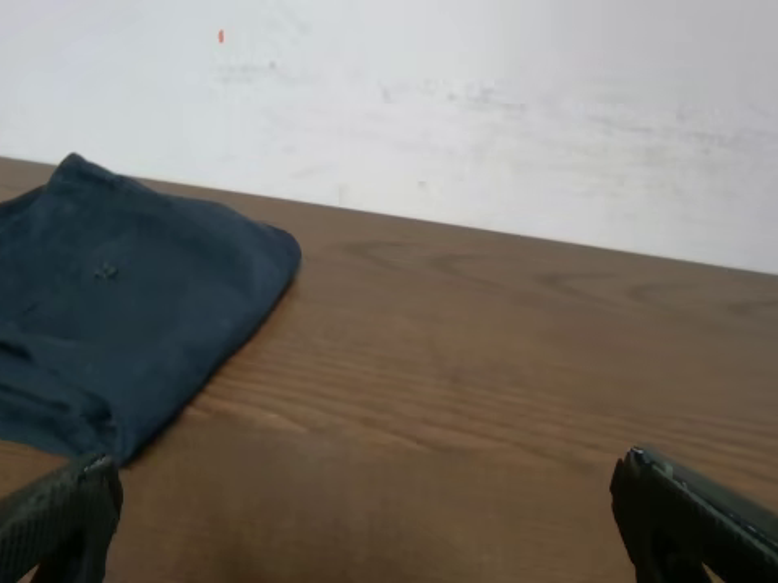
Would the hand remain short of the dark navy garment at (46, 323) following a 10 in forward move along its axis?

No.

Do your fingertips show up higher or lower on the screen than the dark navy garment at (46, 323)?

Lower.

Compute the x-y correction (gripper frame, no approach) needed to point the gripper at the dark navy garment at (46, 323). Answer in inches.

Left 7.9 in and down 3.5 in.

